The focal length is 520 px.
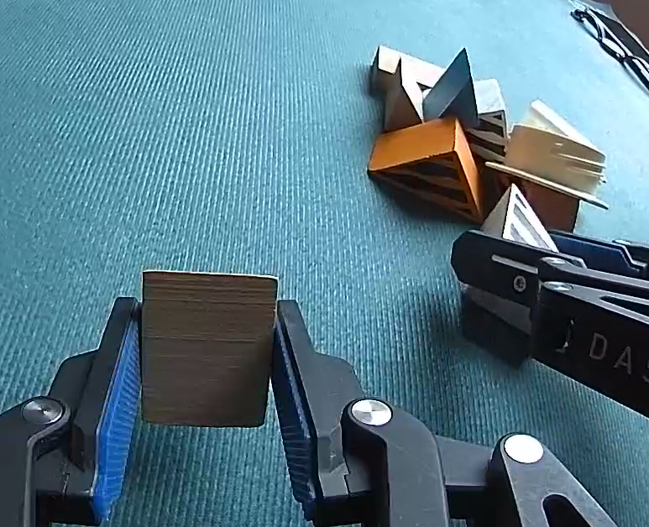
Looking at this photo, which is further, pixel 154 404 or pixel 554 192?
pixel 554 192

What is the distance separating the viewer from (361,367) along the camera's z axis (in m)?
0.164

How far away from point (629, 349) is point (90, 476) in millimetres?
101

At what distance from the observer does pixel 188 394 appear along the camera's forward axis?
0.112m

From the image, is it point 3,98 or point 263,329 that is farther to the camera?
point 3,98

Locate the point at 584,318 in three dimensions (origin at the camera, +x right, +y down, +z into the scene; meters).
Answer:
(0.058, 0.014, 0.104)

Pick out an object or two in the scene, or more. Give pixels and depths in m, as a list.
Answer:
- plain wooden block (208, 349): 0.110 m

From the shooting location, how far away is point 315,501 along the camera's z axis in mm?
73

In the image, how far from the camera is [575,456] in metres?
0.168

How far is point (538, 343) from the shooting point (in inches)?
4.45

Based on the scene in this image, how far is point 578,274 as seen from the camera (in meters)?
0.128

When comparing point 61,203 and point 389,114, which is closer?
point 61,203

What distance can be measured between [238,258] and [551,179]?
13.6 cm

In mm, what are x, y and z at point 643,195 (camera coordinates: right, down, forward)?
(220, -34, 301)

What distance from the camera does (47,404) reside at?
2.97 inches

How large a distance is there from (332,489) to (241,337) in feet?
0.149

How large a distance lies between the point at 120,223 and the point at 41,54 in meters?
0.112

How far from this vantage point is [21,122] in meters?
0.174
